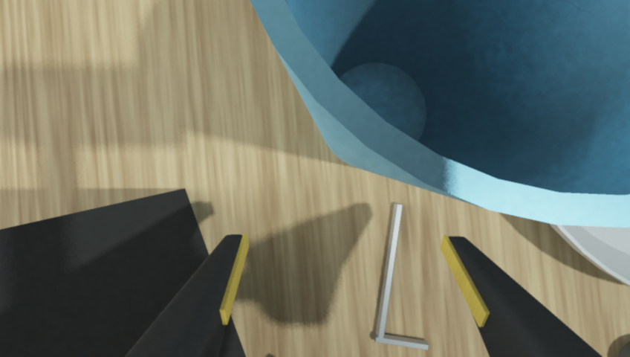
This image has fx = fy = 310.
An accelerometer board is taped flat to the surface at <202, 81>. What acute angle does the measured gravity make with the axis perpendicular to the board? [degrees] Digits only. 0
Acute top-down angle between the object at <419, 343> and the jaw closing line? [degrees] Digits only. 82
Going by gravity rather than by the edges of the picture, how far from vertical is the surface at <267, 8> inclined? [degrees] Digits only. 90
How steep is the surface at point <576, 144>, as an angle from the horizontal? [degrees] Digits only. 84
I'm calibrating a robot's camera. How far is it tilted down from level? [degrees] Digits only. 89
